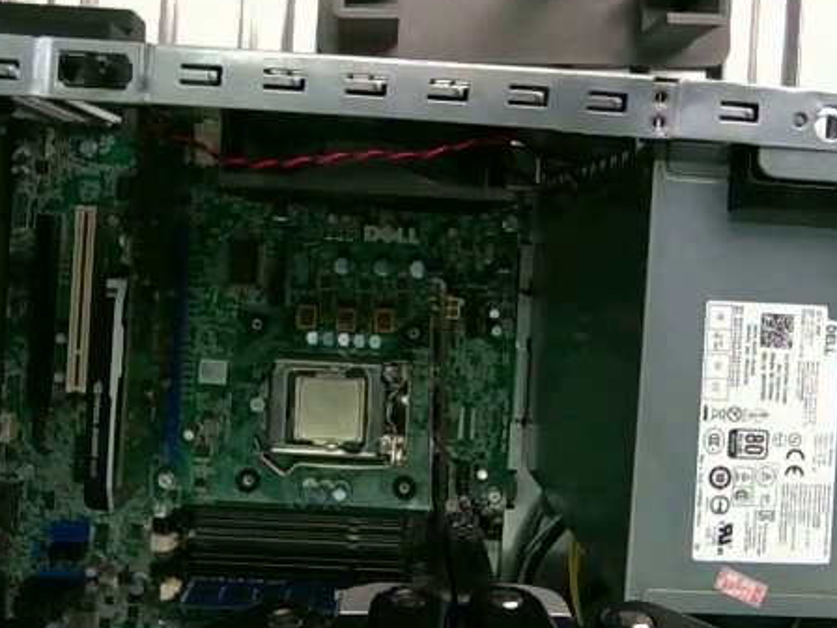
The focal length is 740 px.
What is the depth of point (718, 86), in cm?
20.4
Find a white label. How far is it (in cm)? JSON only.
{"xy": [766, 428], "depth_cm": 21.9}
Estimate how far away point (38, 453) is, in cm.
34.7
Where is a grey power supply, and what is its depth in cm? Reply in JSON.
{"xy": [680, 279], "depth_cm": 21.8}
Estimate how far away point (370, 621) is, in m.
0.104
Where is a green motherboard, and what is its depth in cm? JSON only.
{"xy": [232, 301], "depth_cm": 35.3}
